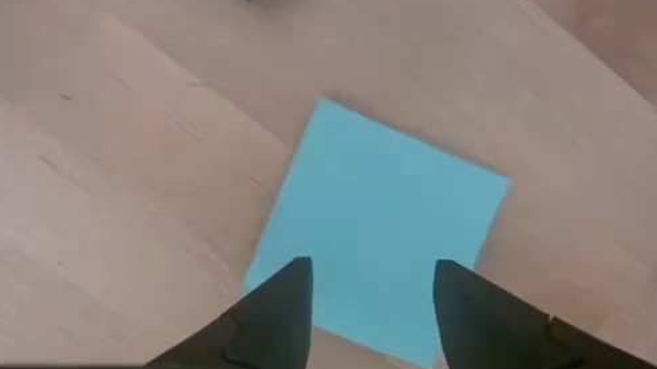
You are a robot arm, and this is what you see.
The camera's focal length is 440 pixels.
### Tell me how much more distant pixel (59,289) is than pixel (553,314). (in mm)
102 mm

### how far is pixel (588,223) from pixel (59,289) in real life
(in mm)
206 mm

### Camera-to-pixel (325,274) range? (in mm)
154 mm

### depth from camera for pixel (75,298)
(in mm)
169 mm

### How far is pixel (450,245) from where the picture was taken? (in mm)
157 mm

